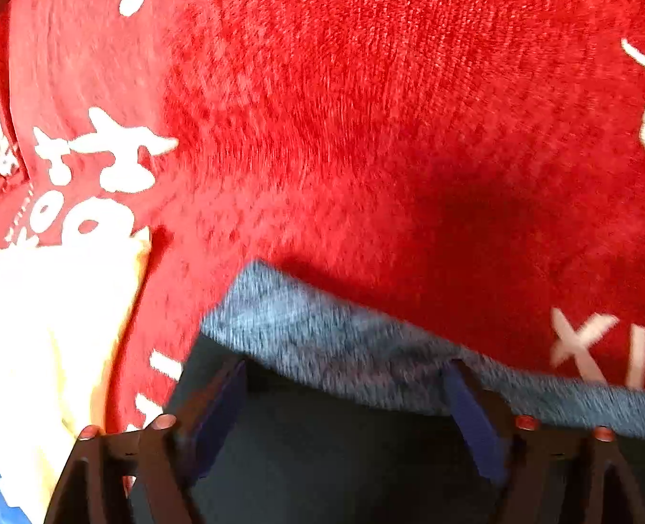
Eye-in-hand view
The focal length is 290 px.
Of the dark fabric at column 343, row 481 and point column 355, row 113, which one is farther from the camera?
point column 355, row 113
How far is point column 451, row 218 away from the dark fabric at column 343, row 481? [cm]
~14.6 cm
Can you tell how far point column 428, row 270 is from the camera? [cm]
~15.0 cm
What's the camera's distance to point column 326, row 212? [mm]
~171 mm
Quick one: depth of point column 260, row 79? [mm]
~123 mm
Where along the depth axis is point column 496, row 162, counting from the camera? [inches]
~4.7 in
